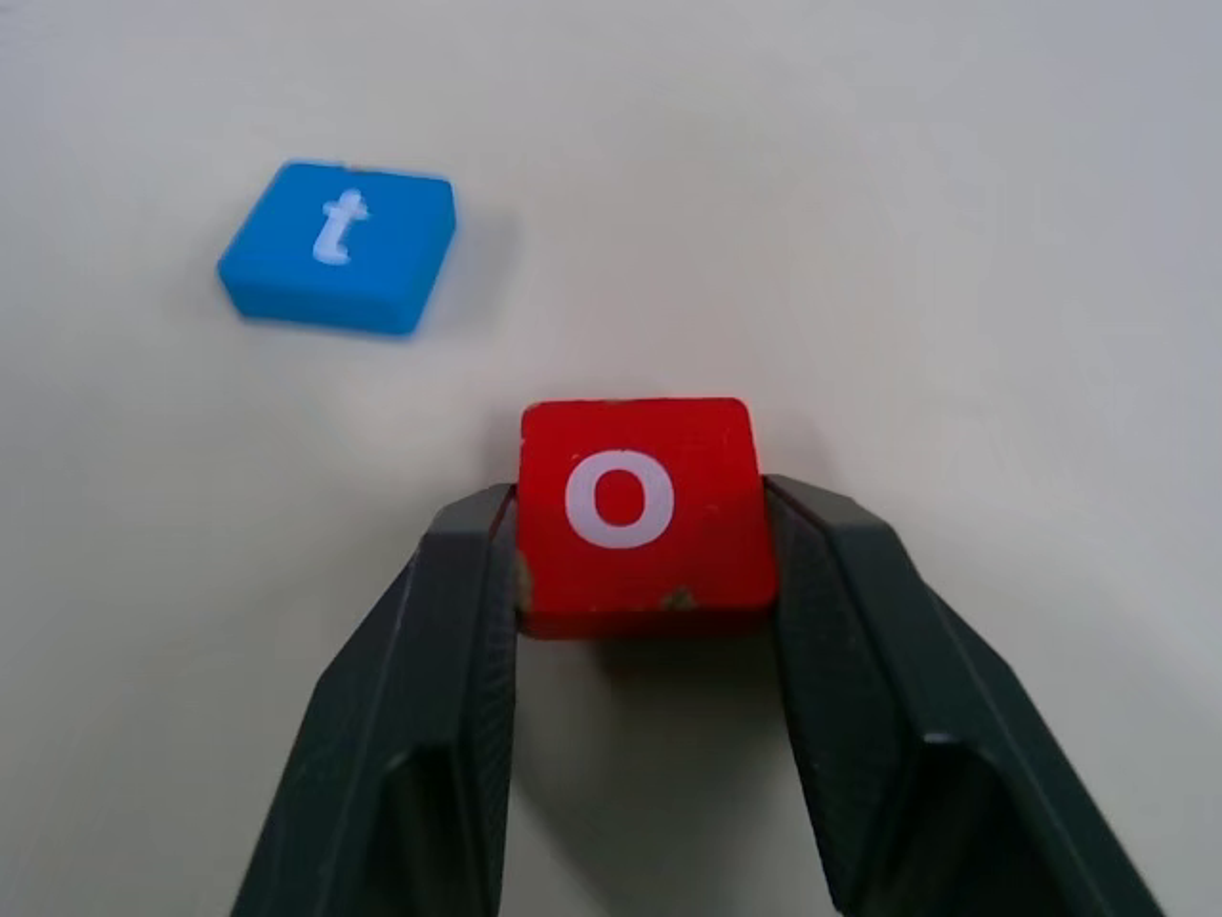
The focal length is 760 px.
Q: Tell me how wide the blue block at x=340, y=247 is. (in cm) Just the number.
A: 3.2
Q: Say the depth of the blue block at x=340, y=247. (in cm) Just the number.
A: 11.8
